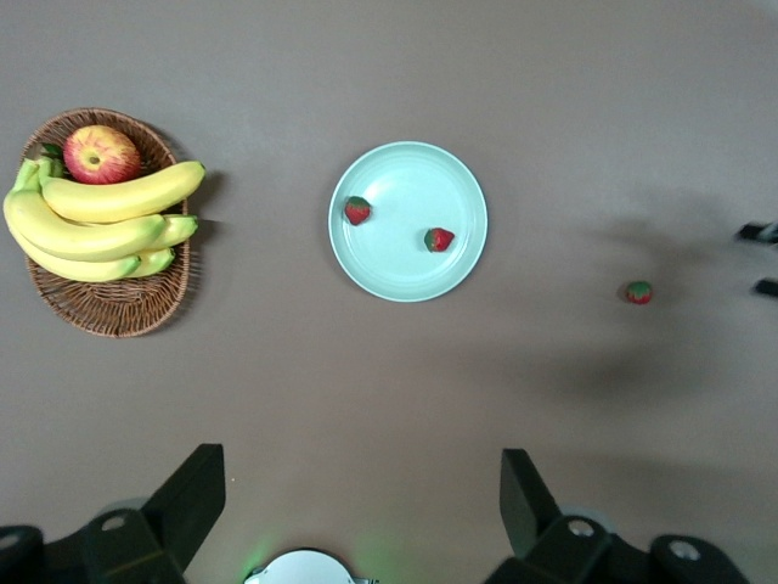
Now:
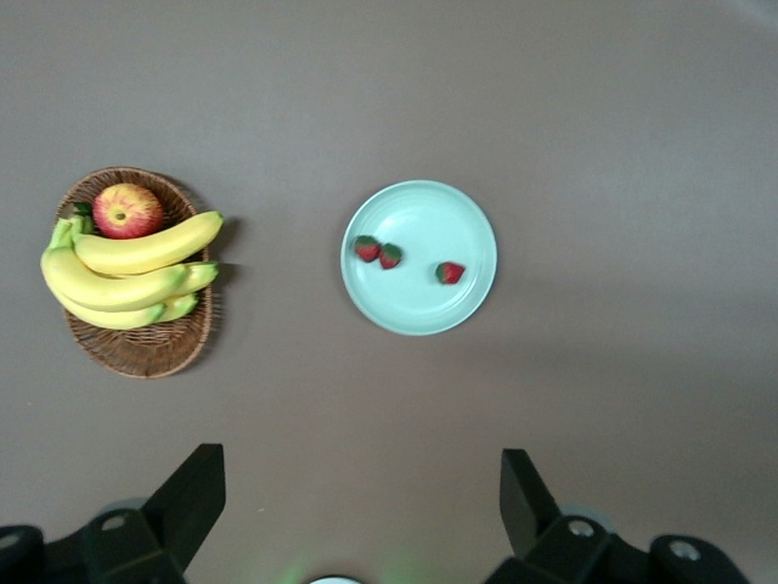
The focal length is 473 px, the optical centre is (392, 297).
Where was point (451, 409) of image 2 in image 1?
[434, 380]
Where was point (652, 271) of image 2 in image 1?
[640, 248]
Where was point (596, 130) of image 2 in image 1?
[593, 101]
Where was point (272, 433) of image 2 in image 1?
[248, 400]
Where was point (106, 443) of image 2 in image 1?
[69, 406]
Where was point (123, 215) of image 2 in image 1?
[97, 159]
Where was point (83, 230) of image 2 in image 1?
[51, 173]
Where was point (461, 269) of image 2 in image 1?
[450, 236]
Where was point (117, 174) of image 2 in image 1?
[91, 116]
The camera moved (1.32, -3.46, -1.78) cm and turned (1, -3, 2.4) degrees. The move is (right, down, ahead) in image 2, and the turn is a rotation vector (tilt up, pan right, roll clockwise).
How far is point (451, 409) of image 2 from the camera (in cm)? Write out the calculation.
Same point in image 1: (434, 380)
Lens distortion: small
Without the rotation = (434, 380) rotated by (-1, 3, -2.4) degrees = (463, 387)
Disparity in y = 387 - 409 = -22 px
Pixels from centre = 387 - 297 = 90 px
Depth = (focal length * move down - pixels from centre * move ahead) / disparity = (473 * (-3.46) - 90 * (-1.78)) / (-22) = (-1636.58 - (-160.2)) / (-22) = -1476.38 / (-22) = 67.1 cm
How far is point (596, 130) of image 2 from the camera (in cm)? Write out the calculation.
Same point in image 1: (593, 101)
Lens distortion: small
Without the rotation = (593, 101) rotated by (-1, 3, -2.4) degrees = (613, 97)
Disparity in y = 97 - 130 = -33 px
Pixels from centre = 97 - 297 = -200 px
Depth = (focal length * move down - pixels from centre * move ahead) / disparity = (473 * (-3.46) - (-200) * (-1.78)) / (-33) = (-1636.58 - 356) / (-33) = -1992.58 / (-33) = 60.4 cm
